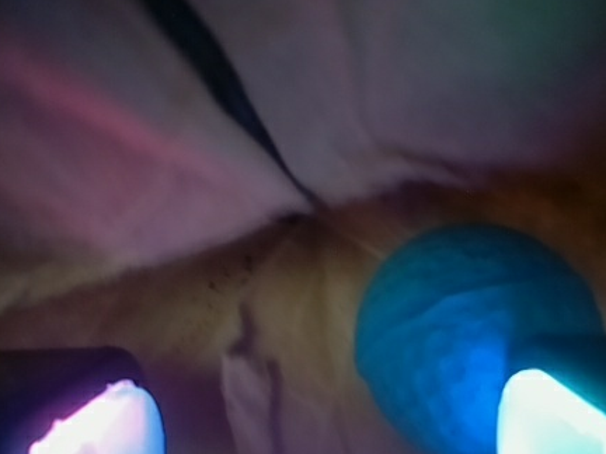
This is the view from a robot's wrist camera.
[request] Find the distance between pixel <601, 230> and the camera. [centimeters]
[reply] 9.1
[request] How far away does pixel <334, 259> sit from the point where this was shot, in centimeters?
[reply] 10.3
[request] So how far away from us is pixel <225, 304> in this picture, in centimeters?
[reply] 10.1
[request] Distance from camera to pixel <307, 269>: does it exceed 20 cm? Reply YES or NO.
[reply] NO.
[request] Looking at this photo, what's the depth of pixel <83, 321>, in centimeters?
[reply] 10.1
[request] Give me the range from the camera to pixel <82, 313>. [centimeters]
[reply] 10.2
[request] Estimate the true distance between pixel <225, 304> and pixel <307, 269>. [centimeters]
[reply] 1.9
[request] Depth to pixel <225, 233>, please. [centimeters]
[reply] 10.5
